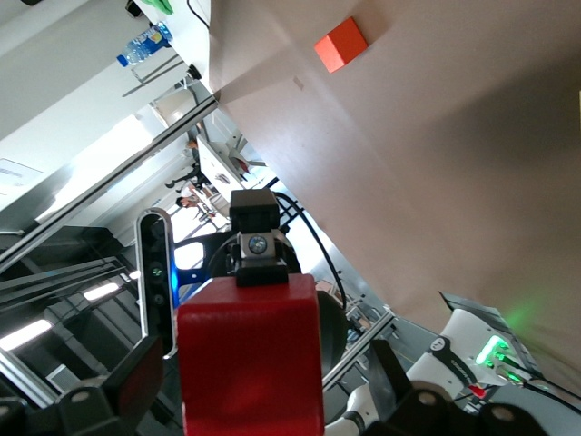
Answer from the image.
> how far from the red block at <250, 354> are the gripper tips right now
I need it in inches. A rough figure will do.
1
